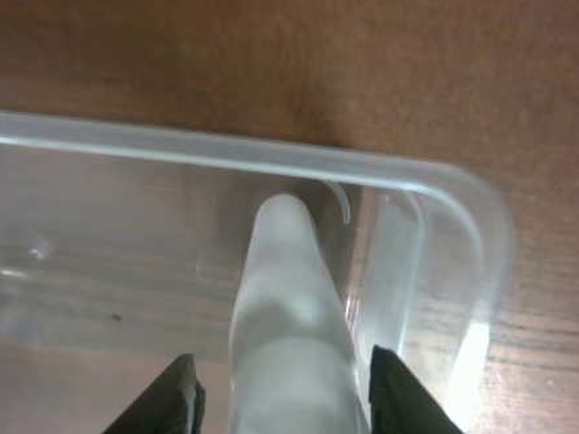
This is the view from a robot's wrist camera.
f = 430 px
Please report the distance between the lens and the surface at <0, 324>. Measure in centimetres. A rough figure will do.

21

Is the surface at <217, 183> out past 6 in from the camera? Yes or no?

yes

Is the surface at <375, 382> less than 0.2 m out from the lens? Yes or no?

yes

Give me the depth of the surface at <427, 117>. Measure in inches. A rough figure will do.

7

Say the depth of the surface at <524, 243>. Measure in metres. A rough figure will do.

0.20

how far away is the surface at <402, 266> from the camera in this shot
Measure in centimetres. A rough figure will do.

21

